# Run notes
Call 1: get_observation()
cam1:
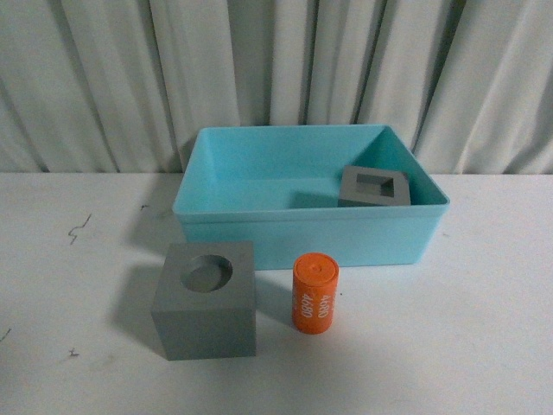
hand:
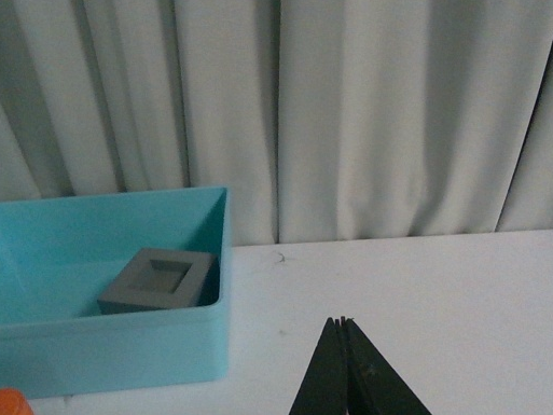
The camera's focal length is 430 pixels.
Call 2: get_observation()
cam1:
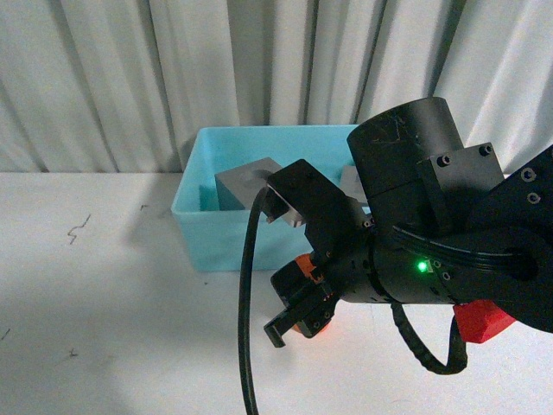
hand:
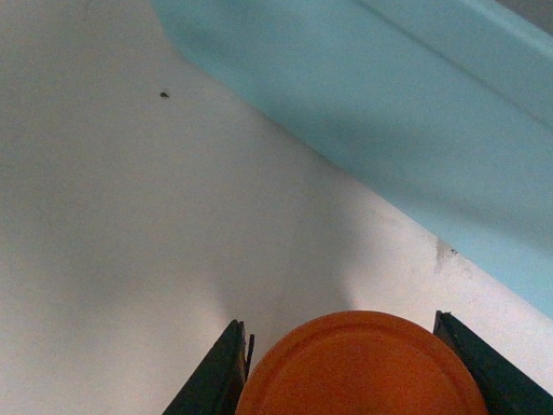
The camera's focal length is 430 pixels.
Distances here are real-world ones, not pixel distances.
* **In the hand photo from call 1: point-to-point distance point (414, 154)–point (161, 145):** 32 centimetres
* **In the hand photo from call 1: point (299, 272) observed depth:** 56 centimetres
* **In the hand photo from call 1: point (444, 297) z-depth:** 51 centimetres
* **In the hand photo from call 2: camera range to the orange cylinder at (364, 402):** 7 centimetres
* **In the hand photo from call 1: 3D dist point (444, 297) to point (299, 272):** 18 centimetres
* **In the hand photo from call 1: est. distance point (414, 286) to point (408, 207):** 13 centimetres
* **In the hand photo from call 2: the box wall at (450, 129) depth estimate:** 11 centimetres
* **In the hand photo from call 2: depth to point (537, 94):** 8 centimetres
